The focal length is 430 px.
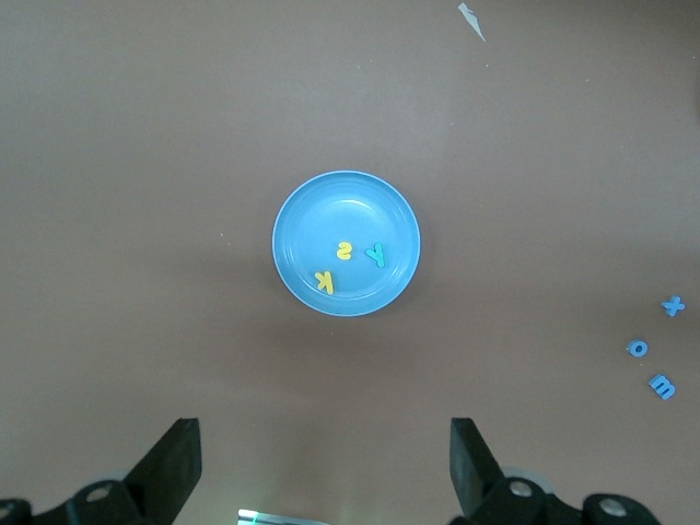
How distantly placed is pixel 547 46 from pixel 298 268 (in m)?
0.439

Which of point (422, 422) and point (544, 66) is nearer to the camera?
point (544, 66)

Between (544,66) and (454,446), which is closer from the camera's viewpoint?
(454,446)

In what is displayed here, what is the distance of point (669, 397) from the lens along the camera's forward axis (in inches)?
25.45

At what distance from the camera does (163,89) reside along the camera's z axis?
547 millimetres

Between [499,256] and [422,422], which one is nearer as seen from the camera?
[499,256]

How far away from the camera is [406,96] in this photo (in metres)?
0.554

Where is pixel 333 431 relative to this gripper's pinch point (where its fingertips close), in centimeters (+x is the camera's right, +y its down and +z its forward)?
(-2.1, 18.9, 48.4)

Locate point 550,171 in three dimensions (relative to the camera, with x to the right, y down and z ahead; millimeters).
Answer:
(269, -131, 576)

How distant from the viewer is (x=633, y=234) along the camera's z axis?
0.595 m

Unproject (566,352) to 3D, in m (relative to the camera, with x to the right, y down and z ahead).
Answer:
(0.317, 0.127, 0.629)

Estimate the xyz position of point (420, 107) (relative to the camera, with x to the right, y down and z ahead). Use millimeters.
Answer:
(89, -210, 557)

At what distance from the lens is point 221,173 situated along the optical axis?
570 mm

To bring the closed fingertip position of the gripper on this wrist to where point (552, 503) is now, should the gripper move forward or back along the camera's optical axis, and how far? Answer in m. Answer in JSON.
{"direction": "back", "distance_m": 0.064}

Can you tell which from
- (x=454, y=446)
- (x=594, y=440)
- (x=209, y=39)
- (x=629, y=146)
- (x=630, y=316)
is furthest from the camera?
(x=594, y=440)

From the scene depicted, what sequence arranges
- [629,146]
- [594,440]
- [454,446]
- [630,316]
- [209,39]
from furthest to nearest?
1. [594,440]
2. [630,316]
3. [629,146]
4. [209,39]
5. [454,446]

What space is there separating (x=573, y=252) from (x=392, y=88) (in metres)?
0.341

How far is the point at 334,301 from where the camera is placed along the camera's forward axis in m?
0.594

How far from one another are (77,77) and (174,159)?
6.16 inches

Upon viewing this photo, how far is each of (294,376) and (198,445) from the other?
1.603ft

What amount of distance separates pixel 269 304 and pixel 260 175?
18.1cm

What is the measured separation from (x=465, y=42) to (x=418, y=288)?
330 millimetres

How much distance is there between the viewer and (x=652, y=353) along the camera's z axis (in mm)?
631

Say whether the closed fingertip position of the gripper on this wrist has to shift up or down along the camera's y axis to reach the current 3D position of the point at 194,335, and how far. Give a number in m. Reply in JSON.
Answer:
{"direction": "down", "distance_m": 0.037}

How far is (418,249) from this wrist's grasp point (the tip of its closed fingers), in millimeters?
422

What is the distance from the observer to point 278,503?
0.672 meters

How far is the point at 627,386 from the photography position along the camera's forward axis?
25.26 inches
